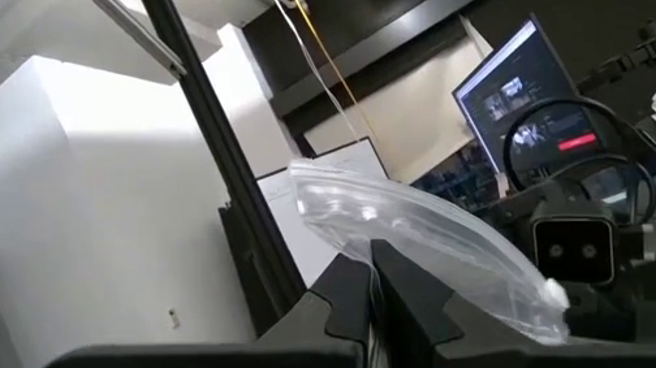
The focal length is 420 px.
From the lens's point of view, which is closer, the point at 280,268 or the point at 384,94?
the point at 280,268

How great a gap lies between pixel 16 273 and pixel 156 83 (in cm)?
187.7

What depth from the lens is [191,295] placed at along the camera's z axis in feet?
9.880

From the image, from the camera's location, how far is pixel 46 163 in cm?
292.1

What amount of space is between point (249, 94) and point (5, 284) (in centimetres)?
244.9

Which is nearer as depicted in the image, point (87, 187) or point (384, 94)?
point (87, 187)

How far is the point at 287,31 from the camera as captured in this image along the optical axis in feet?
13.571

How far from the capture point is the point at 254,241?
62.0 centimetres

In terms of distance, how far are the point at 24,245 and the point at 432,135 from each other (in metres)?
3.213

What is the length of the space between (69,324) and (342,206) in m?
3.305

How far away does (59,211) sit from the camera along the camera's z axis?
2.862m

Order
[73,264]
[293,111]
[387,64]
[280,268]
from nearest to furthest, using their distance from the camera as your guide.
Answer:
1. [280,268]
2. [73,264]
3. [387,64]
4. [293,111]

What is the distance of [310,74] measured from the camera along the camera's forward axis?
13.192ft

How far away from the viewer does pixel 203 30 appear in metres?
3.989

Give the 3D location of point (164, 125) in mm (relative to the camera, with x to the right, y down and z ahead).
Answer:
(-1398, -502, 3607)

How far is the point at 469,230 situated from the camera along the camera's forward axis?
123 millimetres

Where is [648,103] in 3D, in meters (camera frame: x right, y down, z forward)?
(2.051, -0.517, 2.656)

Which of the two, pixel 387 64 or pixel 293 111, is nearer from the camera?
pixel 387 64

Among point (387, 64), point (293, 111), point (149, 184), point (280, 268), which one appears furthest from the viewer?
point (293, 111)

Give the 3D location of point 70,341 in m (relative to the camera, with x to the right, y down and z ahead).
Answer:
(-1.703, 1.043, 2.774)

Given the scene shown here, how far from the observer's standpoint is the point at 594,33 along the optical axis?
2.936 metres

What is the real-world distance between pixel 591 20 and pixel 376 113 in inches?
68.45

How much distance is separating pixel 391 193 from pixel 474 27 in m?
3.603
